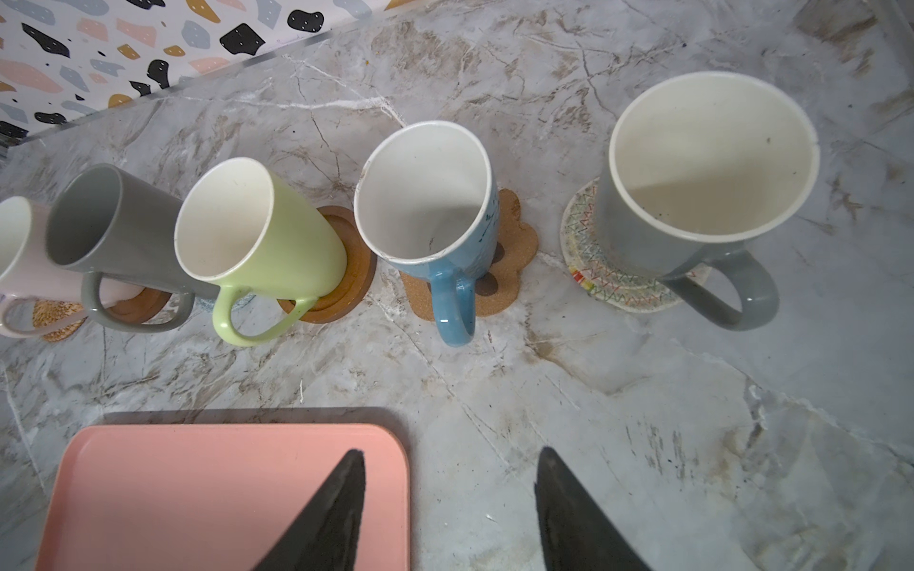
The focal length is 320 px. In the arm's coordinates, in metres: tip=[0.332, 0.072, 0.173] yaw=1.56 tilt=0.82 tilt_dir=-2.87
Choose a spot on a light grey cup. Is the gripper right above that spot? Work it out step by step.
Light grey cup: at (712, 157)
Spot straight below the gripper: (506, 421)
Error right in the image ≈ 0.133 m
Error up in the image ≈ 0.136 m
Image right, in the arm's axes = (cos(yaw), sin(yaw)) = (cos(1.56), sin(1.56)) = (0.011, 1.000)
Image up, in the arm's axes = (-sin(yaw), cos(yaw)) = (-1.000, 0.011)
Move = error right × image right + error up × image up = 0.133 × (0.011, 1.000) + 0.136 × (-1.000, 0.011) = (-0.135, 0.134) m
Target = tip + move = (0.332, 0.072) + (-0.135, 0.134) = (0.197, 0.206) m
Distance to move = √((-0.135)² + 0.134²) = 0.190 m
Lined up (within 0.02 m)? 0.190 ≥ 0.02, so no
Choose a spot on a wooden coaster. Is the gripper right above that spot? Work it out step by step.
Wooden coaster: at (519, 241)
Spot straight below the gripper: (506, 421)
Error right in the image ≈ 0.020 m
Error up in the image ≈ 0.130 m
Image right, in the arm's axes = (cos(yaw), sin(yaw)) = (cos(1.56), sin(1.56)) = (0.011, 1.000)
Image up, in the arm's axes = (-sin(yaw), cos(yaw)) = (-1.000, 0.011)
Move = error right × image right + error up × image up = 0.020 × (0.011, 1.000) + 0.130 × (-1.000, 0.011) = (-0.130, 0.021) m
Target = tip + move = (0.332, 0.072) + (-0.130, 0.021) = (0.202, 0.093) m
Distance to move = √((-0.130)² + 0.021²) = 0.132 m
Lined up (within 0.02 m)? 0.132 ≥ 0.02, so no
